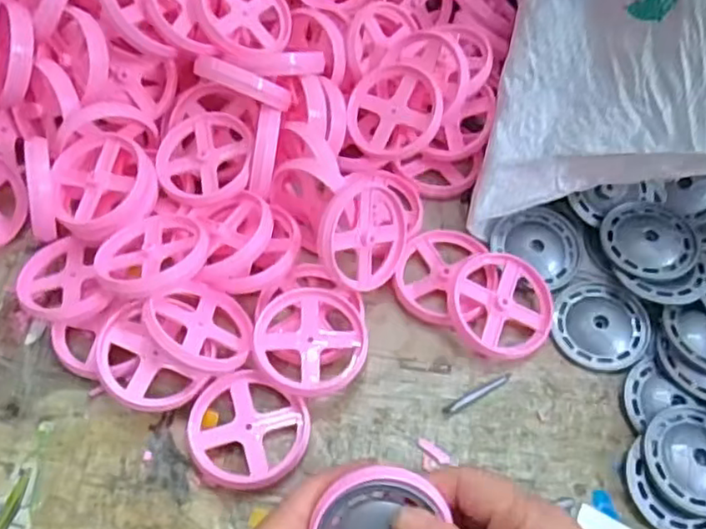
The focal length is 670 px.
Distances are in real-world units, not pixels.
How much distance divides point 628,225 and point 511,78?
0.122m

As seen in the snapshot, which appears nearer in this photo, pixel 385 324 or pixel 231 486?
pixel 231 486

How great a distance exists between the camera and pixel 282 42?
0.455m

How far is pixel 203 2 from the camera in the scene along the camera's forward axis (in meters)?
0.432

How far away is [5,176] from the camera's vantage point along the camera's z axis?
43.9cm

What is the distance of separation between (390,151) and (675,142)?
177 mm

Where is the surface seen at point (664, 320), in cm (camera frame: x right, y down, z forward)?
(18.6, 3.4, 39.8)

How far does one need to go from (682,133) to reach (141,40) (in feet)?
1.127

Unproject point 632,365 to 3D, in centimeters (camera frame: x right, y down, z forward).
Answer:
(16.5, 5.9, 39.2)

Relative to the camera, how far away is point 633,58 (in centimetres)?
41.4

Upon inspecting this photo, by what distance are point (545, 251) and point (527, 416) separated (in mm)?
114

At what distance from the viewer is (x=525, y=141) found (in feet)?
1.422

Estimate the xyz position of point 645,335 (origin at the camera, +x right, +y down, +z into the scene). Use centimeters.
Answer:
(17.6, 4.3, 39.9)

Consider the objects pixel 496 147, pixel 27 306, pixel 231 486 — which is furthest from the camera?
pixel 496 147

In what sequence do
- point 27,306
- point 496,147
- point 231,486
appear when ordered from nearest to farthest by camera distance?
point 231,486
point 27,306
point 496,147

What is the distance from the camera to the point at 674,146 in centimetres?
40.7

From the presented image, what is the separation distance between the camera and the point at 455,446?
0.369 meters

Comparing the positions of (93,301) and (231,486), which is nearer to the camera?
(231,486)

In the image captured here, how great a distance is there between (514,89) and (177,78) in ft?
0.744

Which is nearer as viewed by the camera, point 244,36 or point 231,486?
point 231,486

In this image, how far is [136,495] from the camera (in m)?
0.354

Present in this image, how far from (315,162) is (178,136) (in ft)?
0.332

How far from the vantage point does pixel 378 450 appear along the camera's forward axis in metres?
0.368
